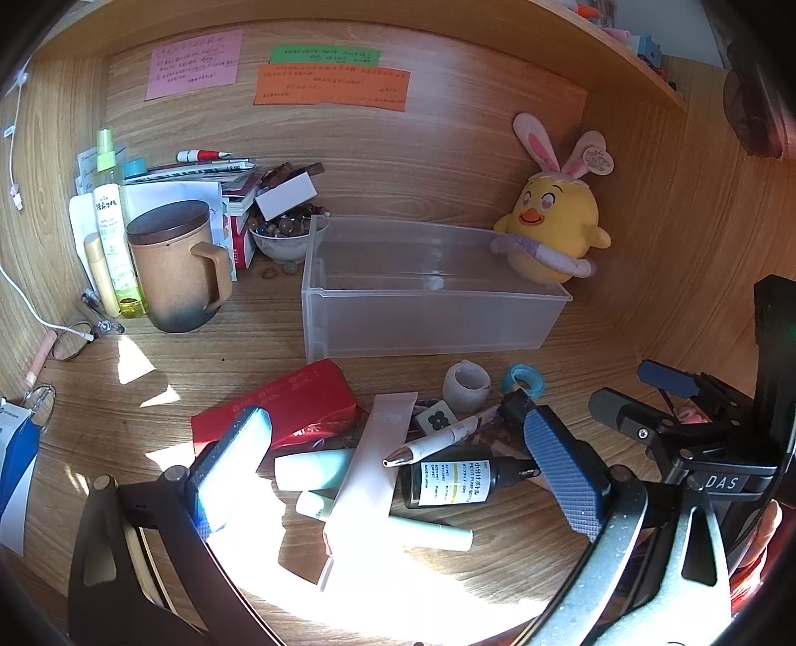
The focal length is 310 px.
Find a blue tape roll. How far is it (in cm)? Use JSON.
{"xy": [521, 371], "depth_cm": 26.9}
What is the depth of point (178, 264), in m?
0.214
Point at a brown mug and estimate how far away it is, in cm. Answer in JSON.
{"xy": [183, 272], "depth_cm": 22.2}
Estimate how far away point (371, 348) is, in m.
0.269
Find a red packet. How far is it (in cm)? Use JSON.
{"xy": [311, 404], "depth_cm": 19.8}
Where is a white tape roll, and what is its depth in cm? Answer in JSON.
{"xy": [465, 386], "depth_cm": 25.0}
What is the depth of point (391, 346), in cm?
27.4
